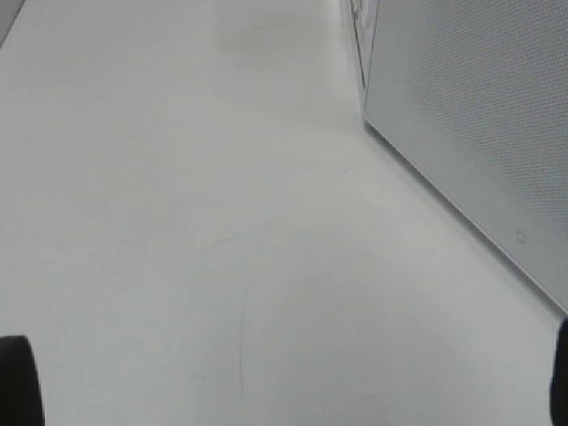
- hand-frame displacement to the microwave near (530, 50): 13.7 cm to the right; 2.5 cm up; 25.7 cm forward.
